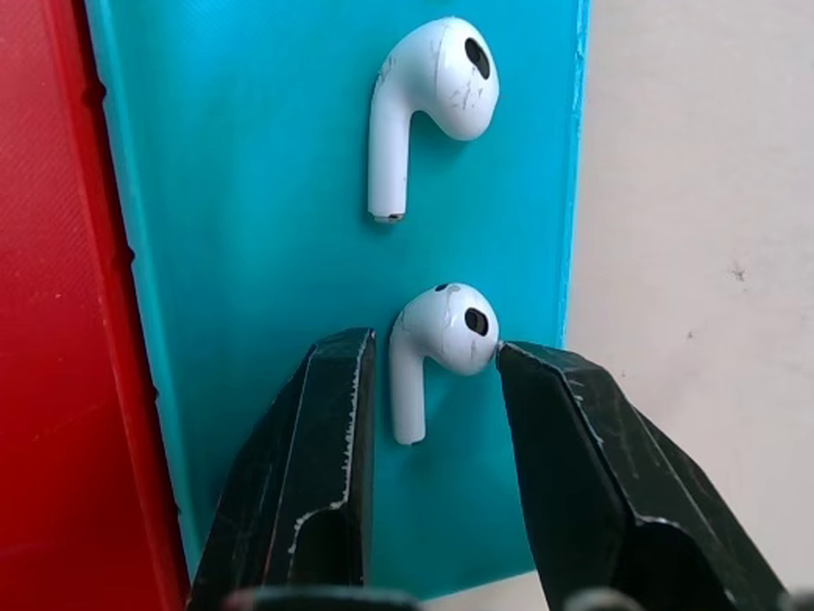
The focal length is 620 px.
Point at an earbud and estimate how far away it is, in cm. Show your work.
Position in the image: (434, 351)
Endpoints: (390, 399), (481, 295)
Span in the image = √((481 - 390)² + (399 - 295)²) = 138 px
Real span ≈ 2.3 cm
Distance from the camera = focal length × real span / span in the image = 620 × 2.3 / 138 = 10.3 cm
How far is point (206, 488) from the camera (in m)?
0.09
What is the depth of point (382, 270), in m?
0.10
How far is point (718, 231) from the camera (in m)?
0.13
